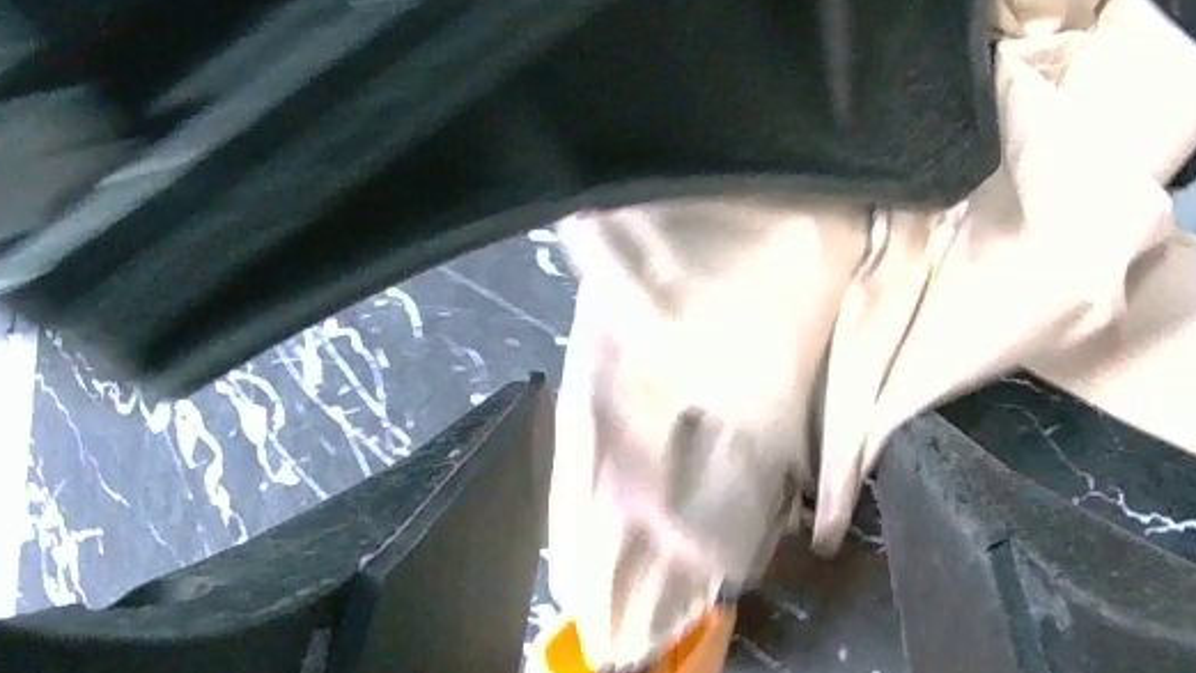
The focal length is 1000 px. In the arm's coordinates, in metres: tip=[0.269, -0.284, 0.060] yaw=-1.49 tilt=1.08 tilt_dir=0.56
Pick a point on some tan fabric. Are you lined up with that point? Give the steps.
Tan fabric: at (696, 400)
Where the gripper would land, going straight down: (708, 411)
Gap right in the picture ≈ 0.005 m
Gap up in the picture ≈ 0.003 m
Picture right, in the arm's axes = (cos(yaw), sin(yaw)) = (cos(-1.49), sin(-1.49)) = (0.081, -0.997)
Picture up, in the arm's axes = (-sin(yaw), cos(yaw)) = (0.997, 0.081)
Move = gap right × picture right + gap up × picture up = 0.005 × (0.081, -0.997) + 0.003 × (0.997, 0.081) = (0.003, -0.005) m
New position = tip + move = (0.269, -0.284) + (0.003, -0.005) = (0.272, -0.289) m
Distance to move = √(0.003² + (-0.005)²) = 0.006 m
Lined up (within 0.02 m)? 0.006 < 0.02, so yes
